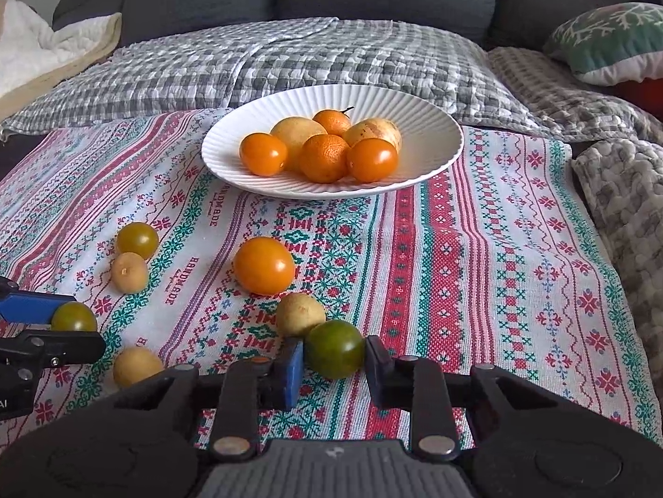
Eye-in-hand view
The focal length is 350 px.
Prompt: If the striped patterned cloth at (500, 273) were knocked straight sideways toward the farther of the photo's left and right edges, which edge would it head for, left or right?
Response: left

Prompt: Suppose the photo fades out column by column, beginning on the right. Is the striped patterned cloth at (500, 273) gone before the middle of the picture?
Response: yes

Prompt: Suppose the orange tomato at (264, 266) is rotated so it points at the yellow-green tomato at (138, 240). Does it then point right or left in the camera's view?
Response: left

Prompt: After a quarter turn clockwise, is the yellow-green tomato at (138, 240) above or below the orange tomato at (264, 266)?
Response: above

